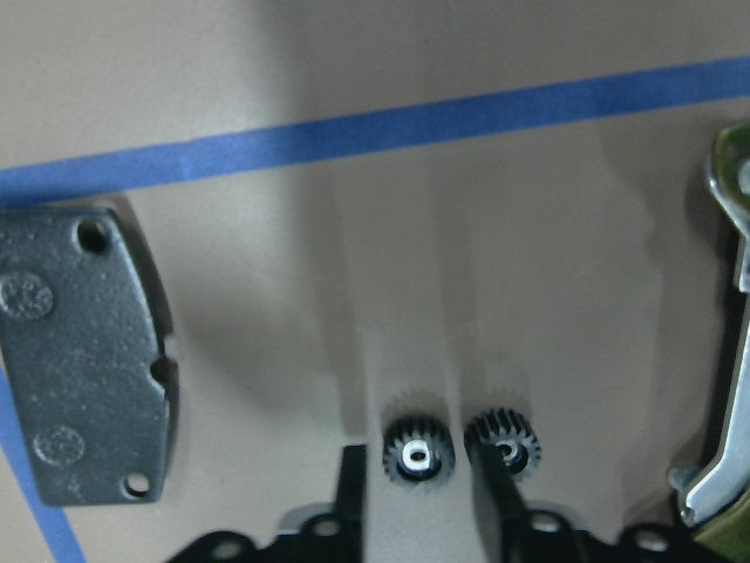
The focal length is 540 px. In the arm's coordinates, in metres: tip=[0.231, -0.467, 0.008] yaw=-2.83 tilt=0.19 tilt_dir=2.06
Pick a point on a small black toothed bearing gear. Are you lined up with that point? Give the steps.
Small black toothed bearing gear: at (417, 449)
Going straight down, the gripper lands at: (417, 462)
Error right in the picture ≈ 0.000 m
Error up in the picture ≈ 0.004 m
Picture right, in the arm's axes = (cos(yaw), sin(yaw)) = (cos(-2.83), sin(-2.83)) = (-0.952, -0.307)
Picture up, in the arm's axes = (-sin(yaw), cos(yaw)) = (0.307, -0.952)
Move = error right × picture right + error up × picture up = 0.000 × (-0.952, -0.307) + 0.004 × (0.307, -0.952) = (0.001, -0.004) m
Target = tip + move = (0.231, -0.467) + (0.001, -0.004) = (0.232, -0.471) m
Length of the move = √(0.001² + (-0.004)²) = 0.004 m
Lined up (within 0.02 m)? 0.004 < 0.02, so yes
